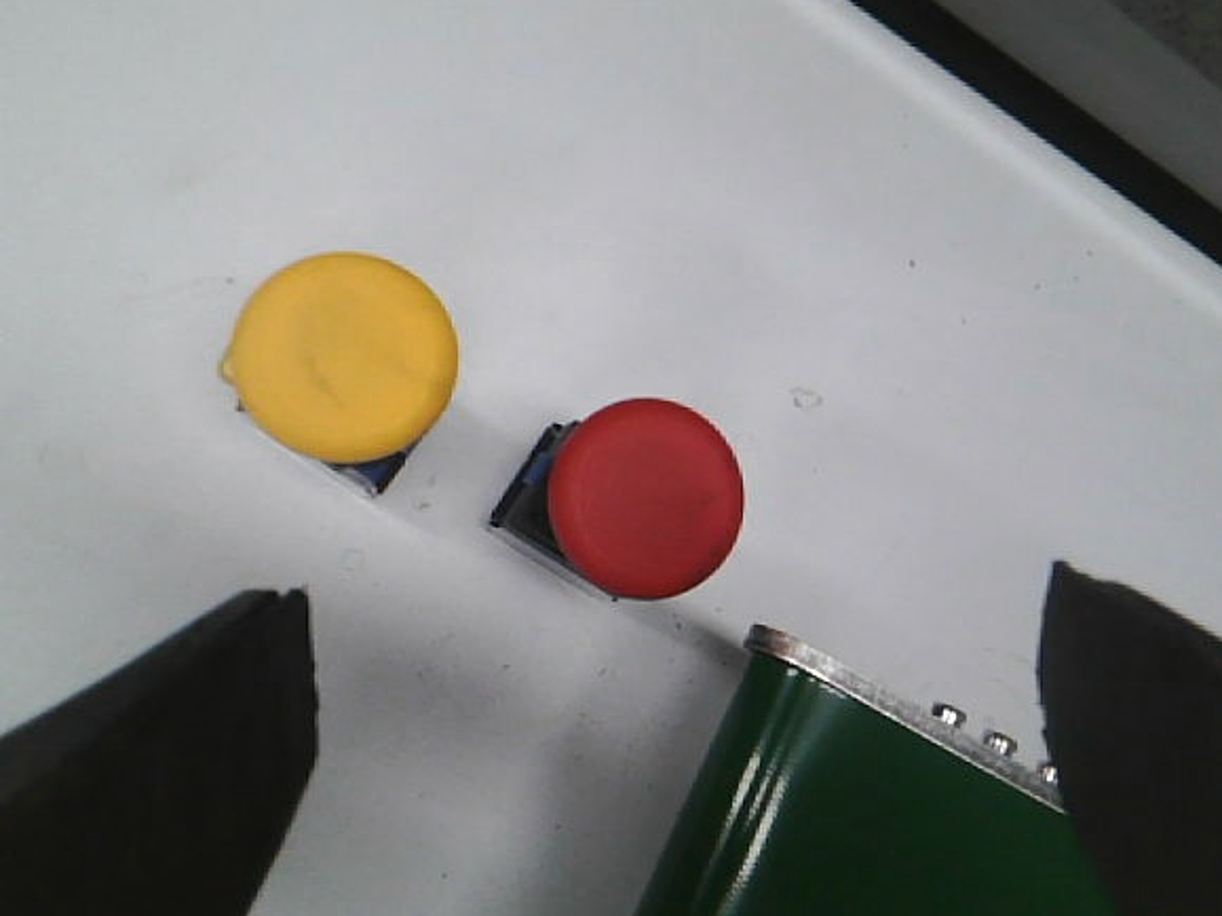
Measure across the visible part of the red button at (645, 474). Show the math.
Real span: about 3.8 cm
Opposite edges: (583, 578), (685, 408)
Span in pixels = sqrt((685 - 583)^2 + (578 - 408)^2) = 198 px
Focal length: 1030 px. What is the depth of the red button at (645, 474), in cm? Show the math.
Distance from the camera = focal length * real span / span in pixels = 1030 * 3.8 / 198 = 19.8 cm
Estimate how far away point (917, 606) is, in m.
0.29
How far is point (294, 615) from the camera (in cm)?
9.7
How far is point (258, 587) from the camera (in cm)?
24.0
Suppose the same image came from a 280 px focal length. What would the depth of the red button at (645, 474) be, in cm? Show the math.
Distance from the camera = focal length * real span / span in pixels = 280 * 3.8 / 198 = 5.4 cm
